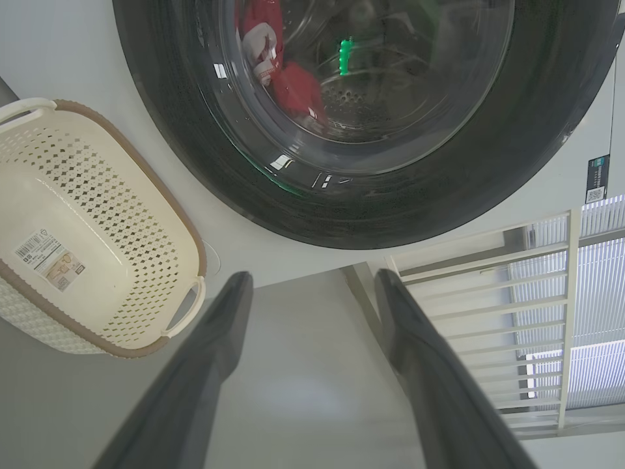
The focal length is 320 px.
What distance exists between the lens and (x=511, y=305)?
1650 mm

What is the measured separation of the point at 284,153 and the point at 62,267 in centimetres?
36.1

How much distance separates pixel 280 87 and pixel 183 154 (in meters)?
0.170

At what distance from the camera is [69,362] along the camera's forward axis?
1.386ft

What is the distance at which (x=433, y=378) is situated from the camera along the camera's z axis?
0.060m

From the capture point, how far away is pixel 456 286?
68.75 inches

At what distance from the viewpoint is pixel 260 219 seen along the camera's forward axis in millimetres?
438

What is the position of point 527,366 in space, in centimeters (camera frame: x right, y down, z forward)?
(140.3, 86.2, 197.5)

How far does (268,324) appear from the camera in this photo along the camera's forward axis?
915mm

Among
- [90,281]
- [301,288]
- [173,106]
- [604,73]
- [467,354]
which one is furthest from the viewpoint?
[467,354]

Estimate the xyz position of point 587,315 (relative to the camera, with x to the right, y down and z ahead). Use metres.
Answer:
(1.575, 0.463, 1.724)

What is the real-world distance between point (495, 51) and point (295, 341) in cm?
91.1

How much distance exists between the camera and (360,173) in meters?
0.416

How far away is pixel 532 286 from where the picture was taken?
1588mm

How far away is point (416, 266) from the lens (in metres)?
1.756

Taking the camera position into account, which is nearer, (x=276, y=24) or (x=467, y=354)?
(x=276, y=24)

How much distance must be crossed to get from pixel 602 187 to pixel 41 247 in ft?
2.493

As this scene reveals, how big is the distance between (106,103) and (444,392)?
1.692 feet

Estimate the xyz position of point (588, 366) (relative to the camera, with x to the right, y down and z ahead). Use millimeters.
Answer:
(1828, 871, 1968)

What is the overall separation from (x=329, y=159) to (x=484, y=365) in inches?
86.34

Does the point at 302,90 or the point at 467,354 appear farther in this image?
the point at 467,354

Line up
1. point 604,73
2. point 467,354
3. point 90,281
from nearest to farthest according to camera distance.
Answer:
point 604,73 < point 90,281 < point 467,354

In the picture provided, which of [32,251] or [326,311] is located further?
[326,311]
